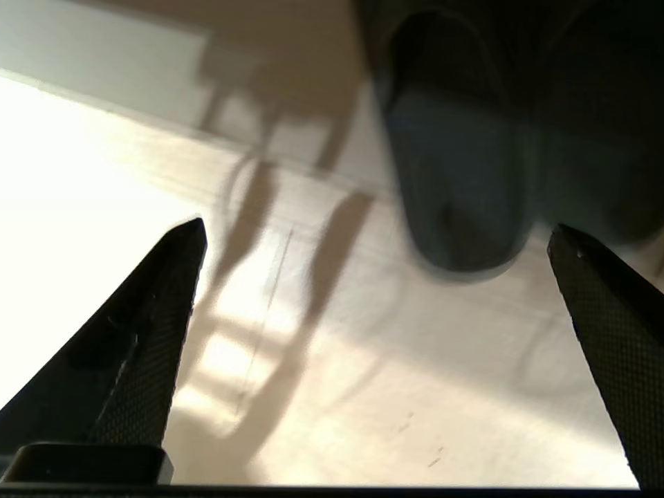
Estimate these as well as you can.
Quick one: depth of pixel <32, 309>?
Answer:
18.8 inches
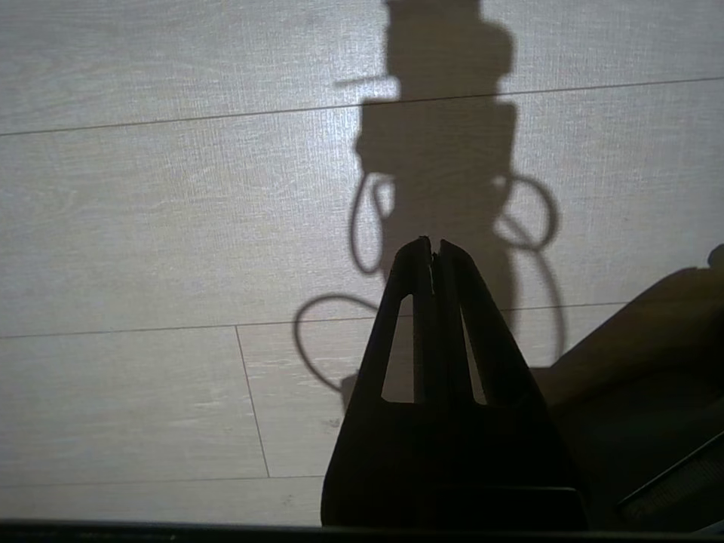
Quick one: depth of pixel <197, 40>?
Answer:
16.0 inches
